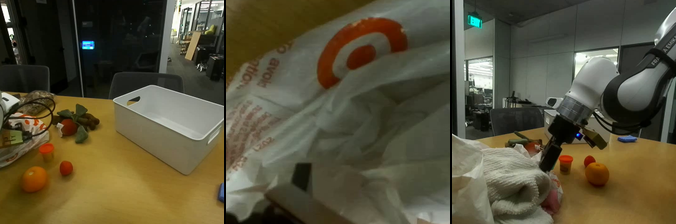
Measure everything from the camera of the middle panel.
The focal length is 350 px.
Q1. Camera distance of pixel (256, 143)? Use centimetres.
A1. 18.3cm.

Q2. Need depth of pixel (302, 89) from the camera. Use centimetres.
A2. 17.3cm.

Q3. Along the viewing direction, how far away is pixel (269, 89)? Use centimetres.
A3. 17.3cm.

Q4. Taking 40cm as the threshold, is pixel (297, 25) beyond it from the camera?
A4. No.

